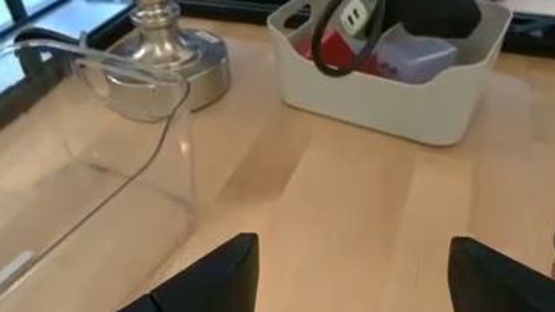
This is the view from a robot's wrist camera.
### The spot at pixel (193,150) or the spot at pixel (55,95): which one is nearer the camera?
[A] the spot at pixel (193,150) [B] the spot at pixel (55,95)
A

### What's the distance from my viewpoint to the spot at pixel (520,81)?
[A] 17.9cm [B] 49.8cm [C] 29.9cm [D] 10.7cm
B

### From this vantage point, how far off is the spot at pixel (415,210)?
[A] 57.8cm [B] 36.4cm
B

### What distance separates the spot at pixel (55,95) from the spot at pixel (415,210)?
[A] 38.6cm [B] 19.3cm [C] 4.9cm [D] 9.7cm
A

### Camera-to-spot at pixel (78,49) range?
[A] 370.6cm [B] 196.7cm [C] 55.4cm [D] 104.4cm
C

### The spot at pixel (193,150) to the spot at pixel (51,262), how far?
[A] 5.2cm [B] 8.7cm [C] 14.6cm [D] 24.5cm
C

